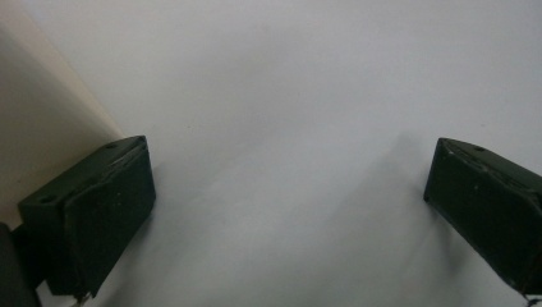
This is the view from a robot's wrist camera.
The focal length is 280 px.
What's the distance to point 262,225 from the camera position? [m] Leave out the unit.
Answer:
0.097
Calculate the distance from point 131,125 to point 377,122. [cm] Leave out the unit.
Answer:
9.9
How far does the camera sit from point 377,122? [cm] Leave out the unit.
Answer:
11.3
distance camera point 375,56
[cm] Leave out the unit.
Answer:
12.6
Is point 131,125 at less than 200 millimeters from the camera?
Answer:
yep
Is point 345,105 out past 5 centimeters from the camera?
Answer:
yep
